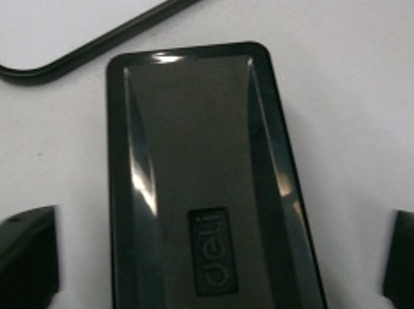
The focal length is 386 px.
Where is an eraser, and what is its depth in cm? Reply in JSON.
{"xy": [205, 230], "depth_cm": 9.5}
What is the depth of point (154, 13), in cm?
14.9
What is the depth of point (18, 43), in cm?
14.6
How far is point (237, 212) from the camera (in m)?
0.097
